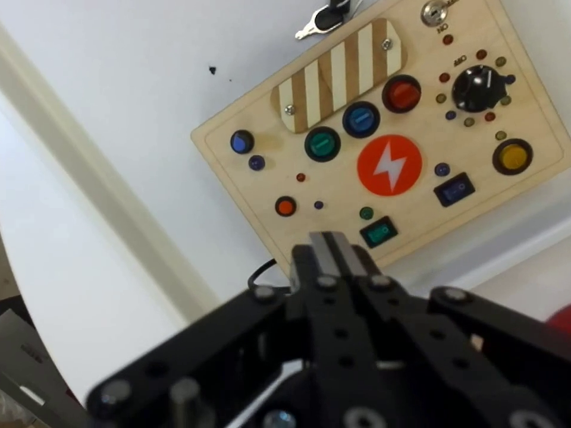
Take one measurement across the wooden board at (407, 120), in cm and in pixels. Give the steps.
Actual span: about 19.4 cm
Endpoints: (240, 208), (527, 57)
Apparent span = sqrt((527 - 240)^2 + (208 - 57)^2) = 324 px
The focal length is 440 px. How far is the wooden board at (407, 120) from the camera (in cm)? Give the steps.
Depth = focal length * actual span / apparent span = 440 * 19.4 / 324 = 26.3 cm
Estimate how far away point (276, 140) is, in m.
0.28
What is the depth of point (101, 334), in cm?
38.5
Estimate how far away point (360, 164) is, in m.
0.28
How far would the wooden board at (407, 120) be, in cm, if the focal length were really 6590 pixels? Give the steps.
Depth = focal length * actual span / apparent span = 6590 * 19.4 / 324 = 394.6 cm
